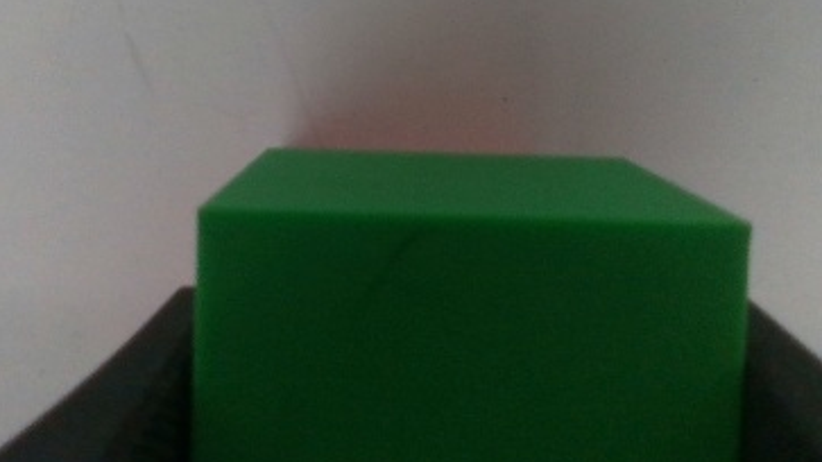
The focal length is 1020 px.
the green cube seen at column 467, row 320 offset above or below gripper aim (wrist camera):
up: 1.7 cm
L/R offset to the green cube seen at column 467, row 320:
right: 0.1 cm
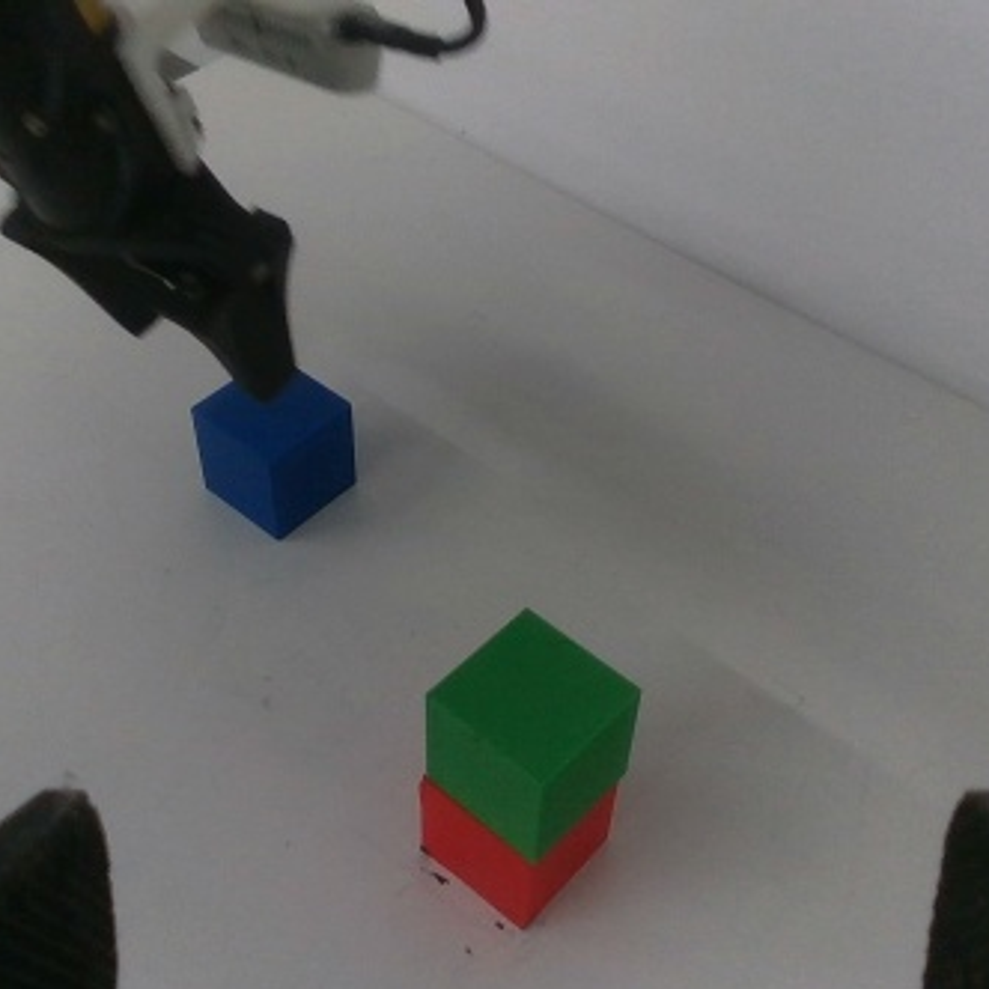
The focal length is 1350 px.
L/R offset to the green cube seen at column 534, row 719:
right: 1.8 cm
